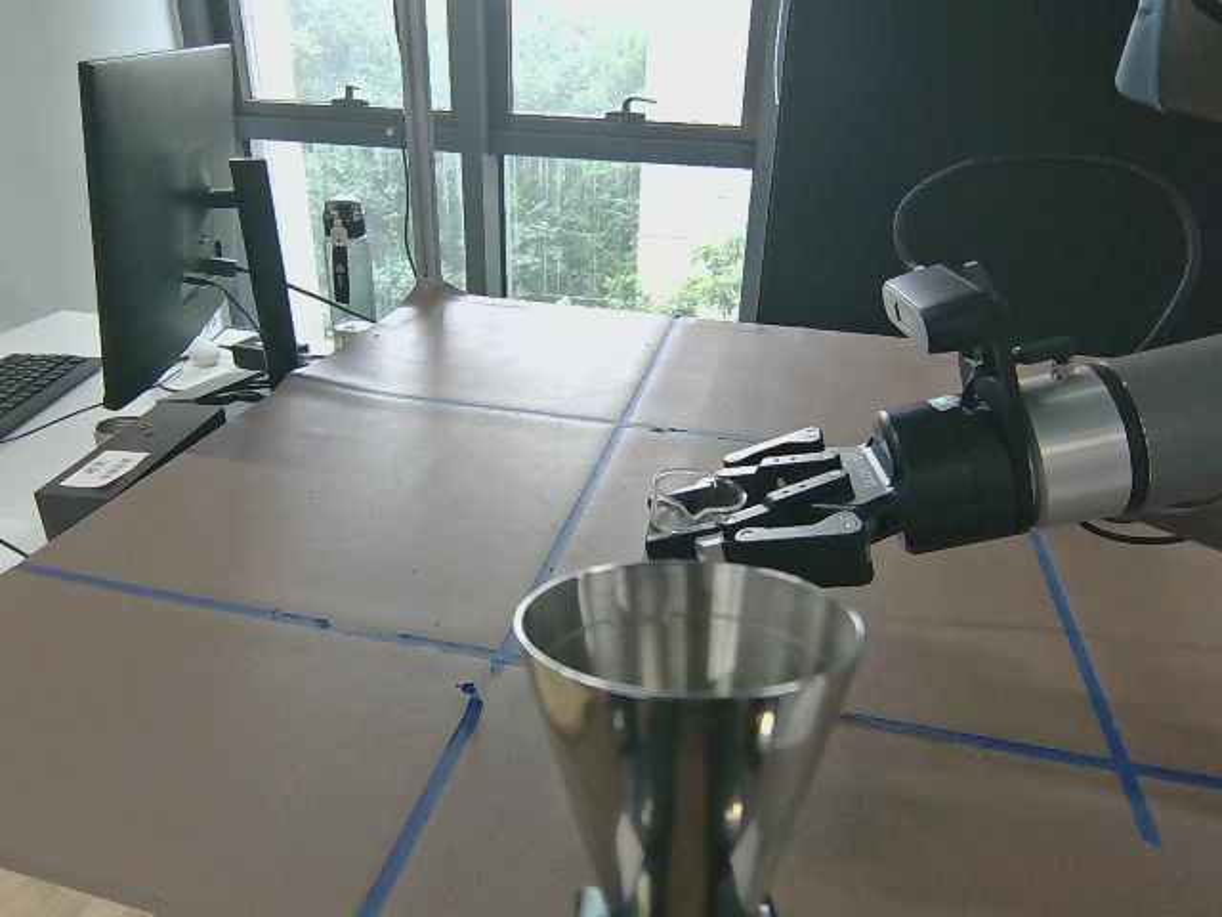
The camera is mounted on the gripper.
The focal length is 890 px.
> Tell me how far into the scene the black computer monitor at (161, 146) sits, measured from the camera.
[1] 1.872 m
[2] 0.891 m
2
